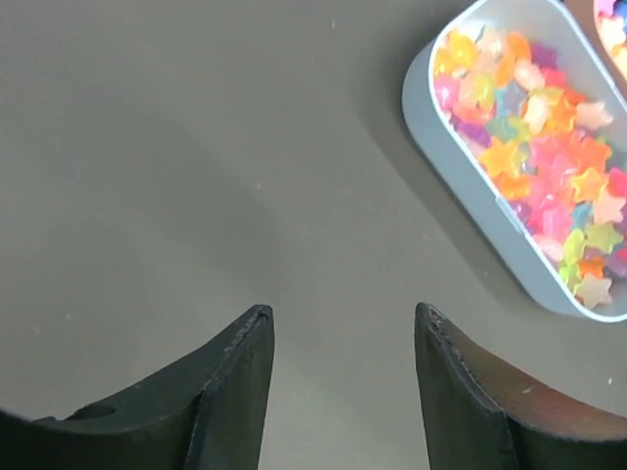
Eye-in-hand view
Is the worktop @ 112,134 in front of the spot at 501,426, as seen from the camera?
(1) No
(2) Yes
(1) No
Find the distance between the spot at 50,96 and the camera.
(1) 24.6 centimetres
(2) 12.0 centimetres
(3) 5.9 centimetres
(1) 24.6 centimetres
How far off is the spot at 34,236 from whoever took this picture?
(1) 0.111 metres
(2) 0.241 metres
(2) 0.241 metres
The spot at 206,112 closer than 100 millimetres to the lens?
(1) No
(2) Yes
(1) No
